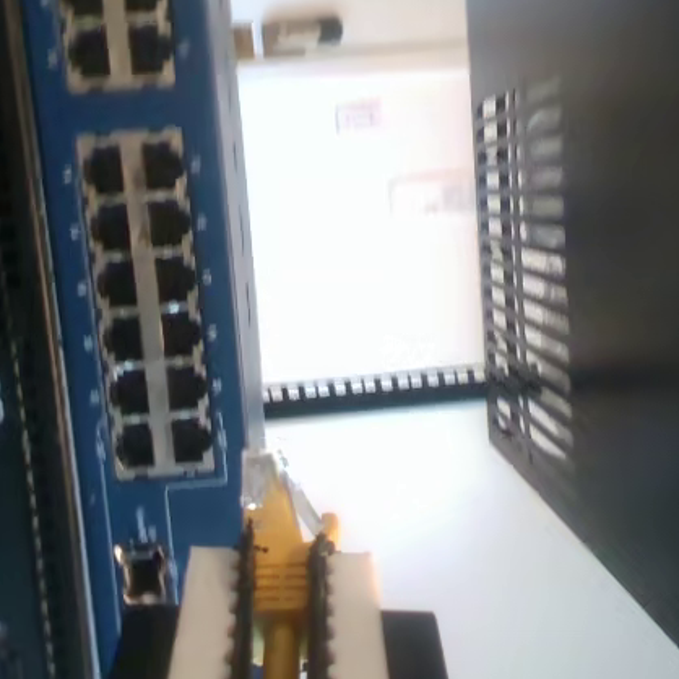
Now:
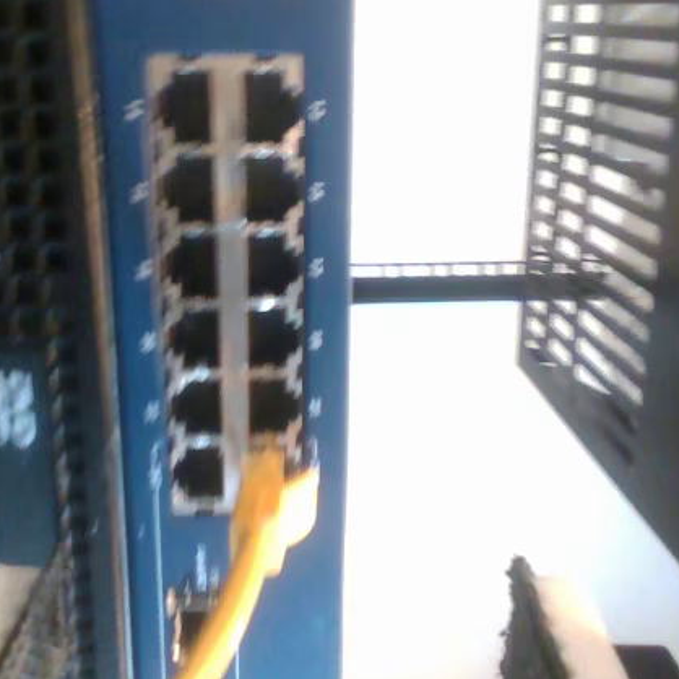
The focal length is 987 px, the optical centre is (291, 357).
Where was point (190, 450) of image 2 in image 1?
[126, 427]
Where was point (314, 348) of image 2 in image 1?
[211, 339]
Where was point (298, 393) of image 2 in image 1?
[203, 376]
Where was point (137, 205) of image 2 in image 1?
[74, 241]
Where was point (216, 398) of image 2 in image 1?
[143, 384]
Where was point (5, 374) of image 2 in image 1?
out of view
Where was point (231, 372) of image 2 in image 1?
[152, 363]
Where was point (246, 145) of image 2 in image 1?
[147, 192]
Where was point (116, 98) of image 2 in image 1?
[53, 166]
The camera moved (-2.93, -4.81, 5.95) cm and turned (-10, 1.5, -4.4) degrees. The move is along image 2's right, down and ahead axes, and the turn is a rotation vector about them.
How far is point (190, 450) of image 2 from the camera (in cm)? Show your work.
Match in image 1: (126, 427)
Lens distortion: small
Corrected for the turn = (126, 427) rotated by (10, -1.5, 4.4) degrees = (100, 240)
Shift in y = 240 - 450 = -210 px
Pixels from centre = 240 - 357 = -117 px
Depth = (focal length * move down - pixels from centre * move ahead) / shift = (987 * (-4.81) - (-117) * 5.95) / (-210) = (-4747.47 - (-696.15)) / (-210) = -4051.32 / (-210) = 19.3 cm
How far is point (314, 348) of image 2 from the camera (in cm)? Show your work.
Match in image 1: (211, 339)
Lens distortion: small
Corrected for the turn = (211, 339) rotated by (10, -1.5, 4.4) degrees = (191, 157)
Shift in y = 157 - 348 = -191 px
Pixels from centre = 157 - 357 = -200 px
Depth = (focal length * move down - pixels from centre * move ahead) / shift = (987 * (-4.81) - (-200) * 5.95) / (-191) = (-4747.47 - (-1190)) / (-191) = -3557.47 / (-191) = 18.6 cm
